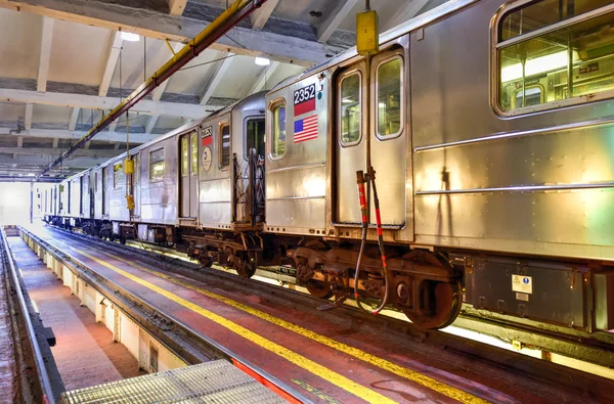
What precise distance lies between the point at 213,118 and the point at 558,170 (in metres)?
7.24

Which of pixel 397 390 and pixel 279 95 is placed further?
pixel 279 95

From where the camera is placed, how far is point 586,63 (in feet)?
11.2

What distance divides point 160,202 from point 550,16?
34.4ft

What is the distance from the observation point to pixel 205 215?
945 cm

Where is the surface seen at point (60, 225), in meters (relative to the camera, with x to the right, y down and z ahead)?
(-20.56, 1.97, 36.88)

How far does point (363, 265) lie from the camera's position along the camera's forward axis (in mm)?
5434

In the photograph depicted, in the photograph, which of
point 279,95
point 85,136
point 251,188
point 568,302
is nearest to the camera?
point 568,302

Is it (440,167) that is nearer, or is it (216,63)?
(440,167)

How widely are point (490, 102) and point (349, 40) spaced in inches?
309

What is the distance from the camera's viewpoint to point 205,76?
15688 millimetres

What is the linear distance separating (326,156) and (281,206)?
137 cm

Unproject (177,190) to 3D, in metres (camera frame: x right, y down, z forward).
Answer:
(-3.18, -0.28, 10.84)

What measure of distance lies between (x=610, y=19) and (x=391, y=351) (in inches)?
144

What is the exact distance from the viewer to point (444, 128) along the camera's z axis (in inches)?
165

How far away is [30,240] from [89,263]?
14.4m

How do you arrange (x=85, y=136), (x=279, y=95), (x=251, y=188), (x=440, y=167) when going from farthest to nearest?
(x=85, y=136)
(x=251, y=188)
(x=279, y=95)
(x=440, y=167)

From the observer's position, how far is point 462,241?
13.1ft

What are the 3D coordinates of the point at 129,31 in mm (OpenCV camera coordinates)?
(-3573, -3439, 8883)

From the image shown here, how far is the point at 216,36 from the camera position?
25.1ft

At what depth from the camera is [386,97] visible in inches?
197

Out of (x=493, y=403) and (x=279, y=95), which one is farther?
(x=279, y=95)

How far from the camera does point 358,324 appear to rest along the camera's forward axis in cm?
574
